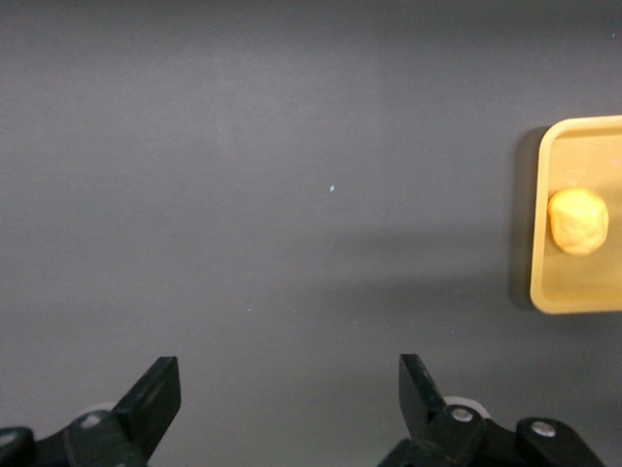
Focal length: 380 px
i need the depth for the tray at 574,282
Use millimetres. 535
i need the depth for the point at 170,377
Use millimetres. 142
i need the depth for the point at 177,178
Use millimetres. 520
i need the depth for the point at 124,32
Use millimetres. 481
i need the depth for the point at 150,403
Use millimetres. 123
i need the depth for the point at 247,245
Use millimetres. 538
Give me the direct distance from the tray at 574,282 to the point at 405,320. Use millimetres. 246
